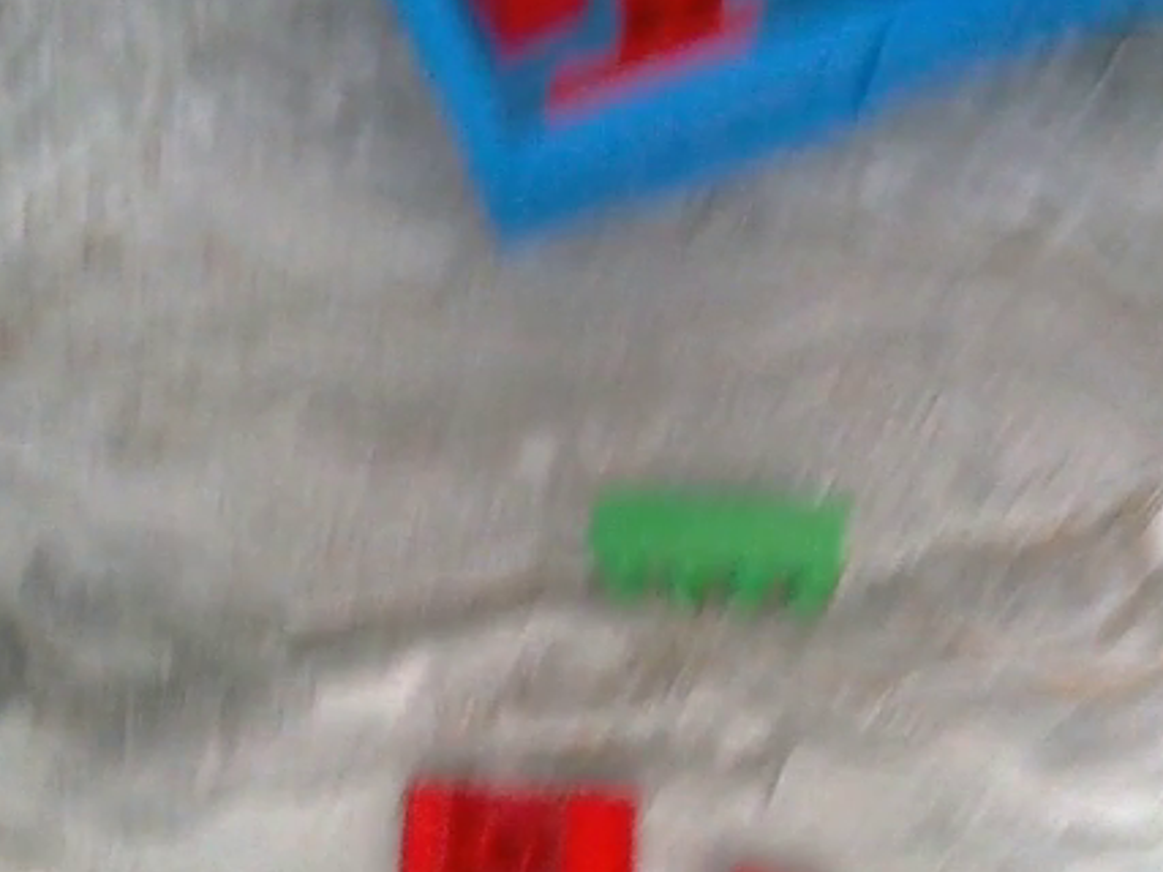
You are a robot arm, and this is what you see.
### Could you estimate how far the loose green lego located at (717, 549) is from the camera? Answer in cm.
Roughly 26.8 centimetres.

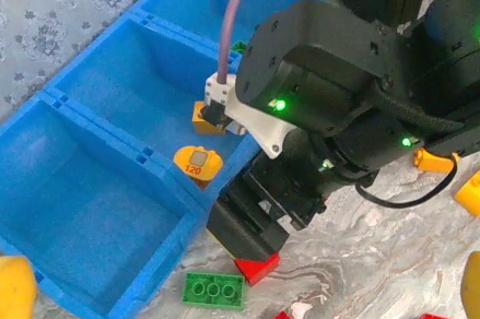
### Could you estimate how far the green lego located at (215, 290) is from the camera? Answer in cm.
Roughly 45.6 centimetres.

